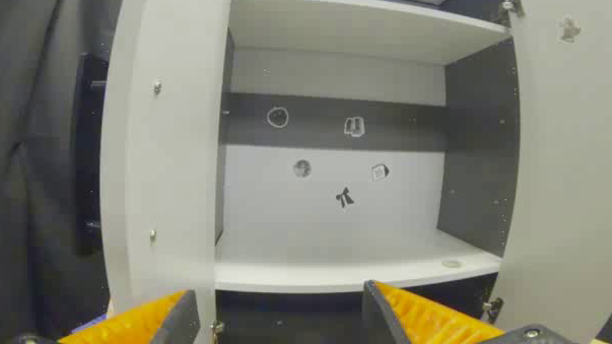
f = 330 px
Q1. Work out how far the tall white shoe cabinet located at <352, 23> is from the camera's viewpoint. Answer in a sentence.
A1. The tall white shoe cabinet located at <352, 23> sits 18.2 inches from the camera.

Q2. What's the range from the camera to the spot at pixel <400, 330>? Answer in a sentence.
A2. The spot at pixel <400, 330> appears at a camera distance of 4.3 inches.

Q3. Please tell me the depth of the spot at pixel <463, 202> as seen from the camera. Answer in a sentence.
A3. The camera sees the spot at pixel <463, 202> at a depth of 23.3 inches.

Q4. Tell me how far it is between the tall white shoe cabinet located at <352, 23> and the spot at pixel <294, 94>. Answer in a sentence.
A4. Measured in 3D, the distance from the tall white shoe cabinet located at <352, 23> to the spot at pixel <294, 94> is 7.8 inches.

